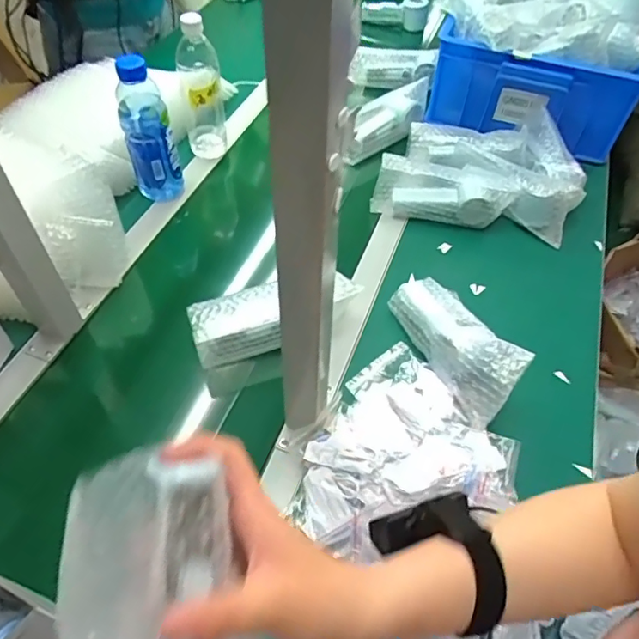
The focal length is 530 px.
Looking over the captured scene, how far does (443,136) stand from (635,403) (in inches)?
28.57

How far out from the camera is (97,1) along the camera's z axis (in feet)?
3.446

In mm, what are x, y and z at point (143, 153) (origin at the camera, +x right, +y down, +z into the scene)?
(-257, -243, 774)

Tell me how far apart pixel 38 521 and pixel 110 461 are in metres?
0.118

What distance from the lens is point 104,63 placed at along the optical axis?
3.080 ft

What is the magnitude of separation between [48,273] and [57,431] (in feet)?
0.868

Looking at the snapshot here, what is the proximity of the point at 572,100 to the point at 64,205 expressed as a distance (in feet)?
2.553

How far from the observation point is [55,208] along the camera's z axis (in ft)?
2.143

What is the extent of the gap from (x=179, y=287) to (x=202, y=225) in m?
0.128

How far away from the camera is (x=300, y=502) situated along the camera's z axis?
0.545 meters

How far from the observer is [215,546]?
0.825ft

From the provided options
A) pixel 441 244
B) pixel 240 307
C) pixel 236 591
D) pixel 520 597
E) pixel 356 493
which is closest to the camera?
pixel 236 591

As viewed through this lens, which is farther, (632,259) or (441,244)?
(632,259)

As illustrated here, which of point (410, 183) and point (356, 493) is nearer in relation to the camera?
point (356, 493)

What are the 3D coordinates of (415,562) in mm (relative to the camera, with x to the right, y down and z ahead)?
(54, 137, 298)

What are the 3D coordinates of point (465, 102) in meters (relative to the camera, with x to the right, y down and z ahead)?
(0.267, -0.397, 0.968)

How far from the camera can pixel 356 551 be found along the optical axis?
1.679 ft

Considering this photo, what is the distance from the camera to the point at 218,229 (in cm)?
108.7

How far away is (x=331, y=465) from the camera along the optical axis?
55.3 cm

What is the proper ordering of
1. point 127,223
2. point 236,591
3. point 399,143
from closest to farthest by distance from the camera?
point 236,591
point 127,223
point 399,143

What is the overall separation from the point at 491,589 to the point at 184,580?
0.178 meters

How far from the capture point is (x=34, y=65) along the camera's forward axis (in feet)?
3.888

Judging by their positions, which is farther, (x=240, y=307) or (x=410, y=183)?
(x=410, y=183)
